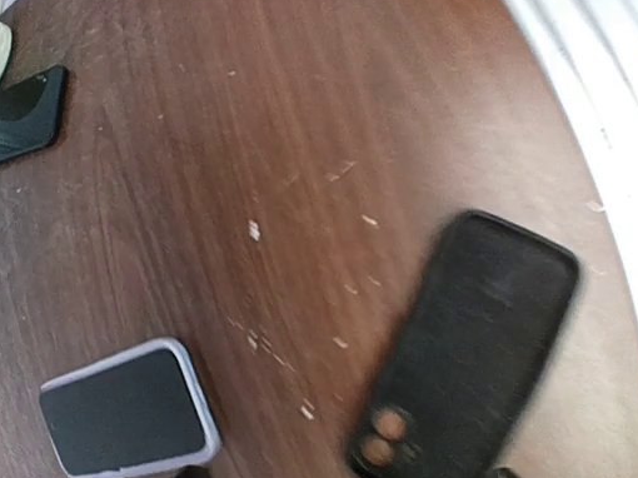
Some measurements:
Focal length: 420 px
The distance from the camera to point (242,274) comes out to 9.1 inches.
Measured point to point, the phone case at pixel (470,357) and point (111,368) are 8.4 inches apart.
Point (73,68) has a depth from the camera of 11.4 inches.
